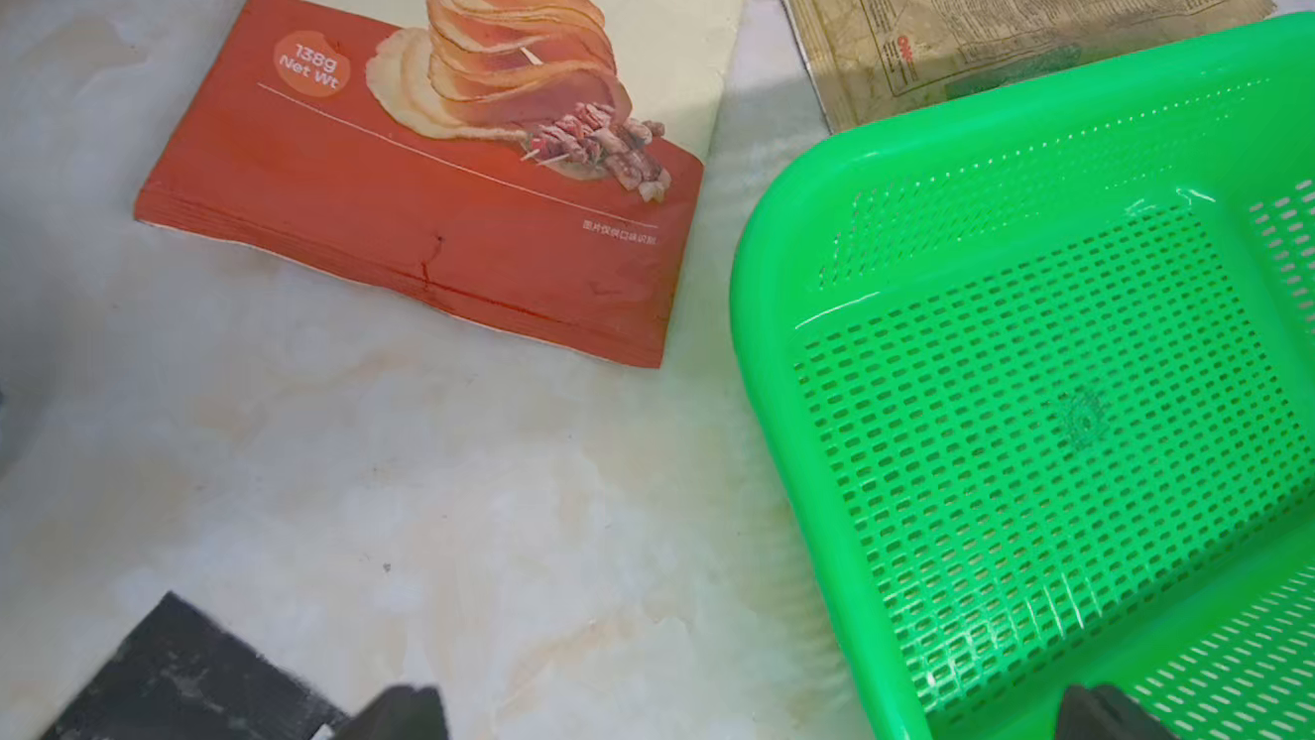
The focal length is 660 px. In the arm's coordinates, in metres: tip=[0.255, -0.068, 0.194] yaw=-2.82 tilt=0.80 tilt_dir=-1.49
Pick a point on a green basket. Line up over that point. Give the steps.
Green basket: pixel (1180, 405)
Spot straight below the gripper: (618, 601)
Error right in the picture: about 0.286 m
Error up in the picture: about 0.085 m
Picture right, in the arm's axes = (cos(yaw), sin(yaw)) = (cos(-2.82), sin(-2.82)) = (-0.949, -0.316)
Picture up, in the arm's axes = (-sin(yaw), cos(yaw)) = (0.316, -0.949)
Move = error right * picture right + error up * picture up = 0.286 * (-0.949, -0.316) + 0.085 * (0.316, -0.949) = (-0.245, -0.171) m
New position = tip + move = (0.255, -0.068) + (-0.245, -0.171) = (0.010, -0.239) m
Distance to move = sqrt((-0.245)^2 + (-0.171)^2) = 0.299 m
Lined up already (within 0.02 m)? 0.299 >= 0.02, so no
